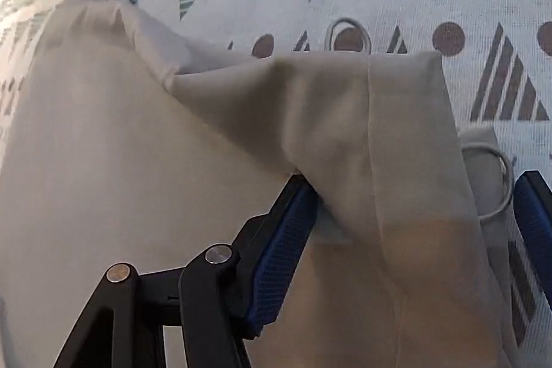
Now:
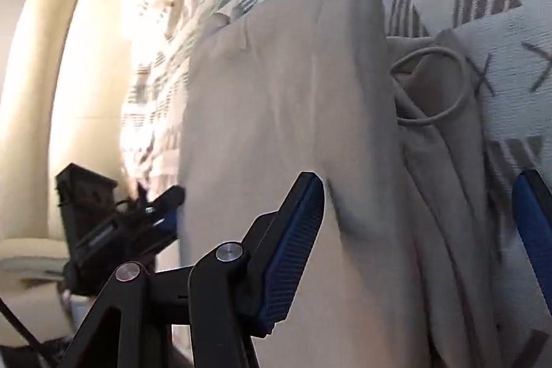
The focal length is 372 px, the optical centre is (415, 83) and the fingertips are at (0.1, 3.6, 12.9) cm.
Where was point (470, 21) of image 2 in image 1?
[495, 120]
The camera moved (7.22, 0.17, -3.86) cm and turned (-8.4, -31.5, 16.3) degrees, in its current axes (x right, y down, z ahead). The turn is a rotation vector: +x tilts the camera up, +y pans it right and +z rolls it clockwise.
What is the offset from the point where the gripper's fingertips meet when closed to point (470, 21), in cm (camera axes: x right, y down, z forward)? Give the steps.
Match in image 1: (495, 120)
Lens distortion: small
Corrected for the turn = (495, 120) rotated by (8.4, 31.5, -16.3) degrees = (769, -1)
Shift in x = 769 - 470 = 299 px
Pixels from centre = 769 - 415 = 354 px
Depth = (focal length · move right - pixels from centre · move ahead) / shift = (372 · 7.22 - 354 · (-3.86)) / 299 = (2685.84 - (-1366.44)) / 299 = 4052.28 / 299 = 13.6 cm
Right of the camera = (x - centre x) · depth / focal length = (470 - 415) · 13.6 / 372 = 2.0 cm
Down from the camera = (y - centre y) · depth / focal length = (21 - 83) · 13.6 / 372 = -2.3 cm
From the fingertips = (right, down, depth) - fingertips = (2.0, -2.3, 13.6) - (0.1, 3.6, 12.9) = (1.9, -5.9, 0.7) cm
Would the fingertips close on that exact spot? no
